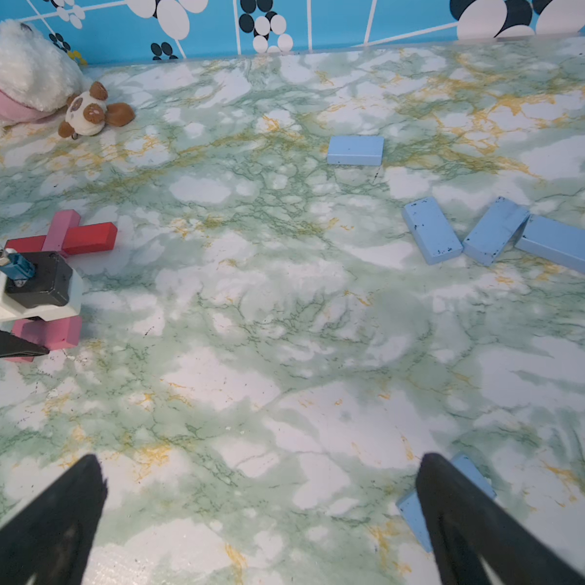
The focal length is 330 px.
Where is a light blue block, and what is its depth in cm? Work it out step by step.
Location: (570, 246)
Edges: (557, 263), (571, 226)
Span in the image = √((571 - 557)² + (263 - 226)²) = 40 px
True span ≈ 3.3 cm
Distance from the camera = focal length × true span / span in the image = 330 × 3.3 / 40 = 27.2 cm
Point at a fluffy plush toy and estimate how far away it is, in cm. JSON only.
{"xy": [8, 78], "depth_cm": 44.2}
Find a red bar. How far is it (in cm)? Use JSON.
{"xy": [86, 238], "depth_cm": 39.6}
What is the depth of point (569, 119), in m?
0.351
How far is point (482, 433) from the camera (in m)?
0.247
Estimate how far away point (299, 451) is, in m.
0.265
